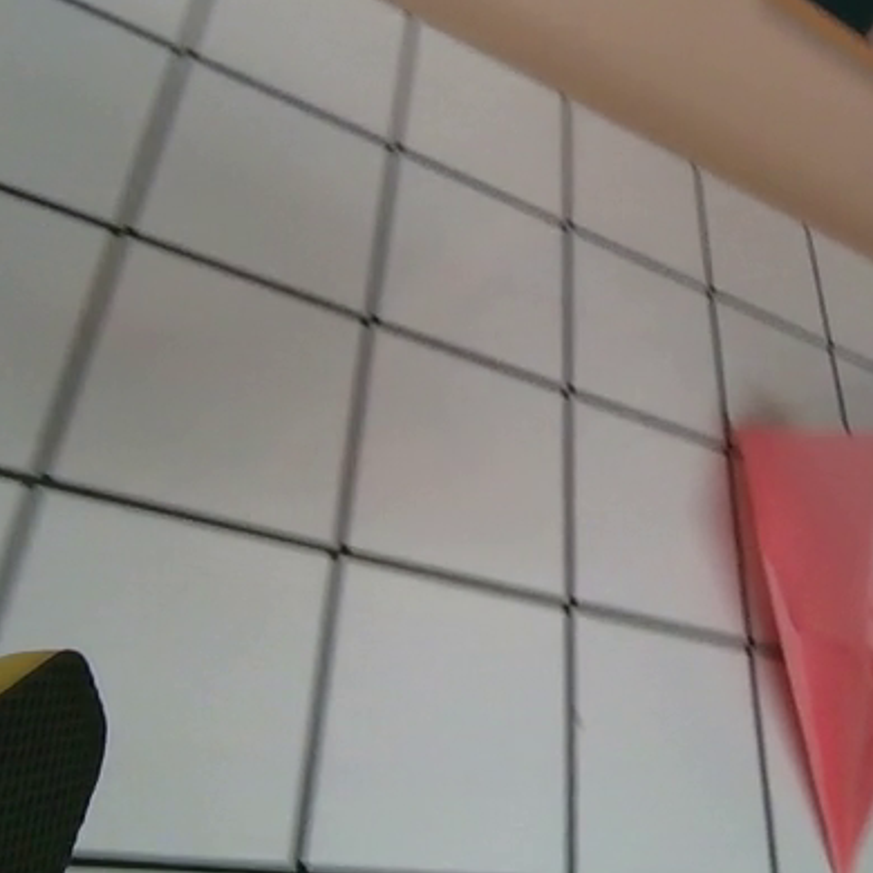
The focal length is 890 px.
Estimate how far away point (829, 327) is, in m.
0.56
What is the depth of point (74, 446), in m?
0.28
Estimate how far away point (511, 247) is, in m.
0.43
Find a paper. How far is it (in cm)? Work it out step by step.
Pixel: (811, 507)
Endpoints: (804, 433), (866, 829)
Apparent span = sqrt((866 - 804)^2 + (829 - 433)^2) = 401 px
Real span: about 17.4 cm
Distance = focal length * real span / apparent span = 890 * 17.4 / 401 = 38.6 cm
